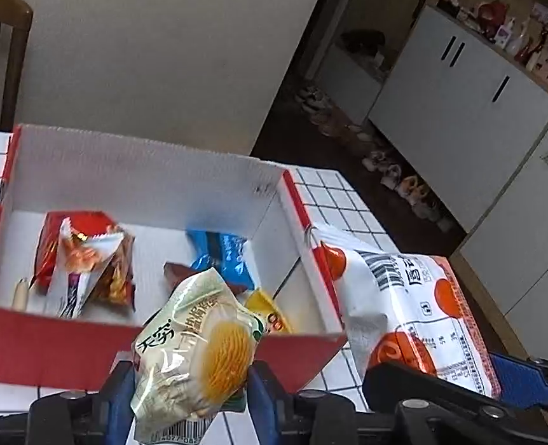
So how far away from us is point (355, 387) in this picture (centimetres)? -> 46.0 cm
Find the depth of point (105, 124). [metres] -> 1.299 m
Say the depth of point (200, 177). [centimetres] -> 48.0 cm
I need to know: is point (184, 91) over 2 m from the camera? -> No
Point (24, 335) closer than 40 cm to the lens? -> Yes
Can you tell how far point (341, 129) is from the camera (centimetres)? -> 278.8 cm
